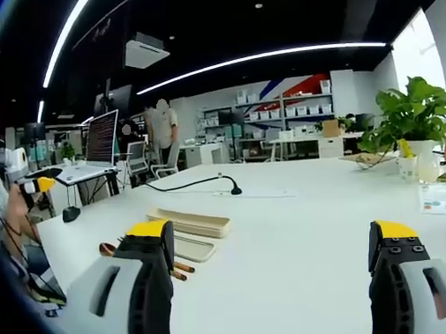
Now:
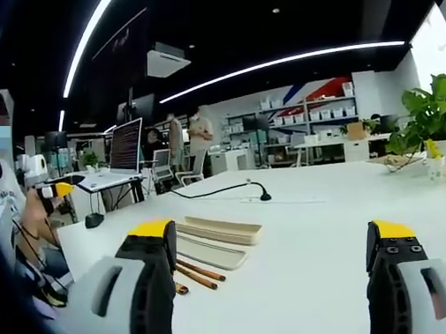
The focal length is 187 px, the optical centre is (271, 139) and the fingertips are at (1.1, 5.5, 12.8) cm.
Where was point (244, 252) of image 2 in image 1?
[212, 244]
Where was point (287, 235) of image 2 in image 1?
[256, 229]
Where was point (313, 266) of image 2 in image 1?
[281, 260]
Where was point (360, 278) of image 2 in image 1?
[337, 274]
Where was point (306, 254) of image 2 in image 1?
[274, 247]
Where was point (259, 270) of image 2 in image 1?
[229, 263]
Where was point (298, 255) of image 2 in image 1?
[266, 248]
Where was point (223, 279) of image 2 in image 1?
[192, 271]
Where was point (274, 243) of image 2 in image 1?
[243, 236]
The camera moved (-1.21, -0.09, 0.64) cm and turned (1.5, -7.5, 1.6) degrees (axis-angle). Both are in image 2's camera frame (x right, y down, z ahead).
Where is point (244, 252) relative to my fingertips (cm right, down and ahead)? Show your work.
Same point in image 1: (212, 244)
Lens distortion: too large to triangulate
Estimated depth ≈ 29.6 cm
Right of the camera ≈ -5.1 cm
Down from the camera ≈ 20.8 cm
From the fingertips = (right, down, depth) - fingertips = (-5.1, 20.8, 29.6) - (1.1, 5.5, 12.8) = (-6.2, 15.3, 16.8) cm
Between the fingers? no
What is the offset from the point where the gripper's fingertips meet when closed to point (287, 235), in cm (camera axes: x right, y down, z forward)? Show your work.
Same point in image 1: (256, 229)
Lens distortion: too large to triangulate
Estimated depth ≈ 35.3 cm
Right of the camera ≈ 3.3 cm
Down from the camera ≈ 20.2 cm
From the fingertips = (right, down, depth) - fingertips = (3.3, 20.2, 35.3) - (1.1, 5.5, 12.8) = (2.2, 14.7, 22.5) cm
Between the fingers? no
